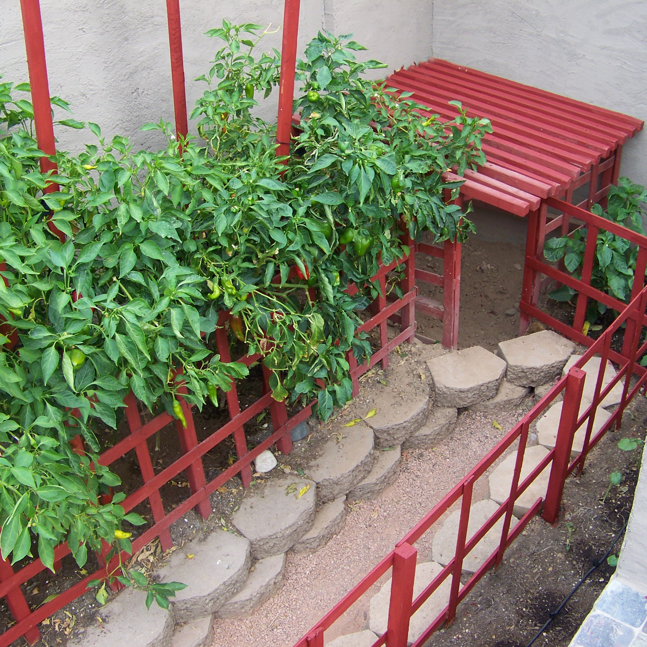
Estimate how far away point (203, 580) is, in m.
2.646
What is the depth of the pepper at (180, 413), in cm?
251.2
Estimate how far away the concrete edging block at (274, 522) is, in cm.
295.3
